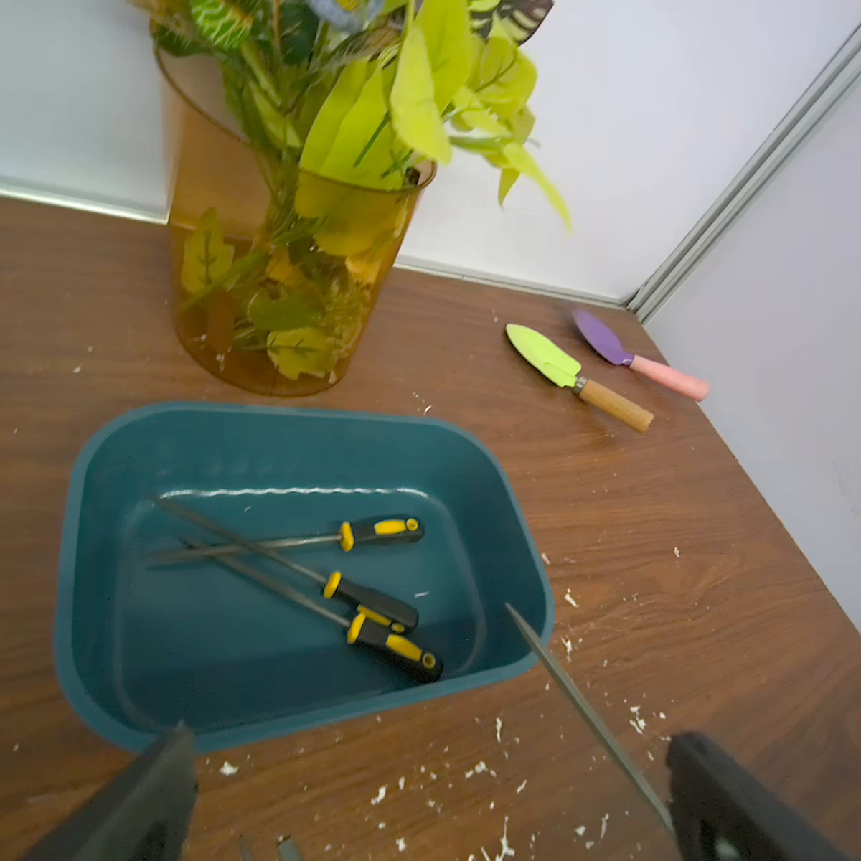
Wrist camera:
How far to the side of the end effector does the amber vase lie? left by 8.4 cm
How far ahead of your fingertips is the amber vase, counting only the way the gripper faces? 26.0 cm
